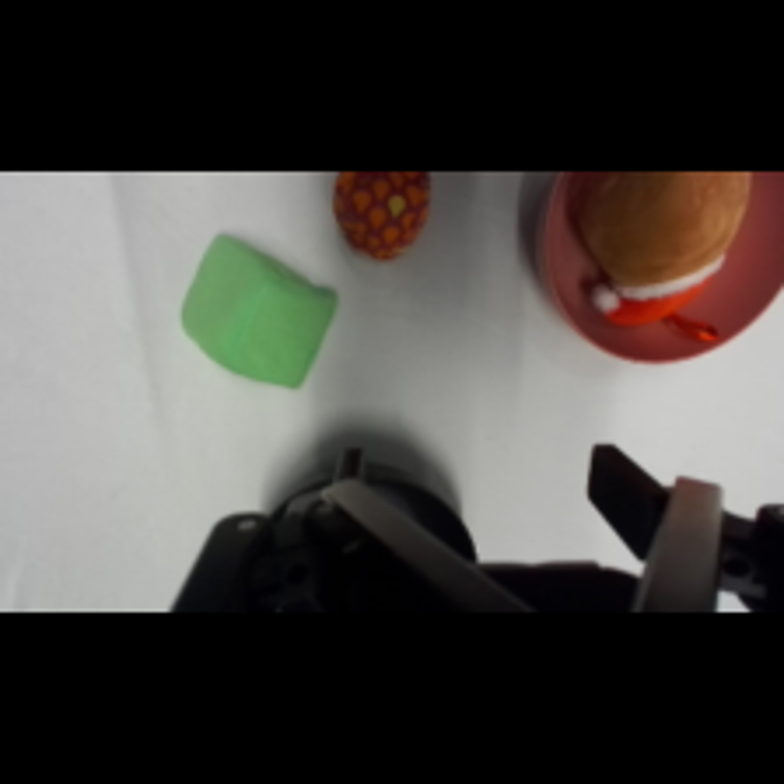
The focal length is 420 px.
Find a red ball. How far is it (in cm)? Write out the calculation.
Position in the image: (383, 208)
Endpoints: (337, 215), (425, 215)
Apparent size = 425 - 337 = 88 px
Real size ≈ 5.6 cm
Distance from the camera = focal length · real size / apparent size = 420 · 5.6 / 88 = 26.7 cm
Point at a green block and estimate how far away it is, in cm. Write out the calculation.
Position in the image: (260, 309)
Endpoints: (193, 284), (321, 348)
Apparent size = √((321 - 193)² + (348 - 284)²) = 143 px
Real size ≈ 10.1 cm
Distance from the camera = focal length · real size / apparent size = 420 · 10.1 / 143 = 29.7 cm
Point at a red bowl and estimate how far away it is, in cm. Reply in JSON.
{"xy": [596, 313], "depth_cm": 32.6}
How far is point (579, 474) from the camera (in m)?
0.379
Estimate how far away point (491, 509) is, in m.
0.383
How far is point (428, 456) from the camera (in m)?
0.366
